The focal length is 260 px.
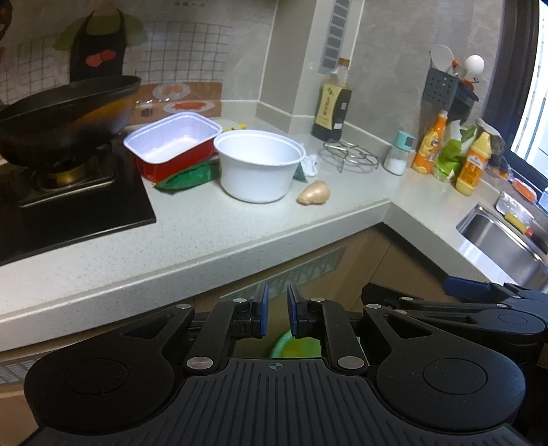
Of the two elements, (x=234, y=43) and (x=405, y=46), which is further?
(x=234, y=43)

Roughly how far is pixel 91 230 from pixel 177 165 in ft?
0.575

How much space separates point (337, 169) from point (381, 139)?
256 millimetres

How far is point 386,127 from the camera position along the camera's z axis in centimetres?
67.3

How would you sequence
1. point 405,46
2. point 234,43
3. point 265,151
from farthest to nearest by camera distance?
1. point 234,43
2. point 405,46
3. point 265,151

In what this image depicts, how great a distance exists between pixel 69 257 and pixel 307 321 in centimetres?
28.9

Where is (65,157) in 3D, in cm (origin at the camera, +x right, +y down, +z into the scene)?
(-31.2, -10.3, 27.5)

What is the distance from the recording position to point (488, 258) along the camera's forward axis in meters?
0.391

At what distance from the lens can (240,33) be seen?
62.7cm

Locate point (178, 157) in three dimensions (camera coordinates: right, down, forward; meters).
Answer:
(-0.153, -0.108, 0.375)

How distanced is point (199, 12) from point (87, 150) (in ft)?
1.784

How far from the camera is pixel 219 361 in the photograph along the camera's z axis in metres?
0.061

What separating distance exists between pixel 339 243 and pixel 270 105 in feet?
1.745

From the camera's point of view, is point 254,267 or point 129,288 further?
point 254,267

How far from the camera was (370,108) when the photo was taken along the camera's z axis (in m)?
0.696

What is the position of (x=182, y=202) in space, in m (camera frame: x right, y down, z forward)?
(-0.136, -0.034, 0.358)

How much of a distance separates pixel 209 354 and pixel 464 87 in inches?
32.98

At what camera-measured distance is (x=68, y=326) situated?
0.193 metres

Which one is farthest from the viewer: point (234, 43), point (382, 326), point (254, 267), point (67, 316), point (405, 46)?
point (234, 43)

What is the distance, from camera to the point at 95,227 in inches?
10.69

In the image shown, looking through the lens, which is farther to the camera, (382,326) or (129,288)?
(129,288)

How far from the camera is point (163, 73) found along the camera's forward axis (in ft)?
1.921

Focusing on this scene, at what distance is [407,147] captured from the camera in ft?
1.921
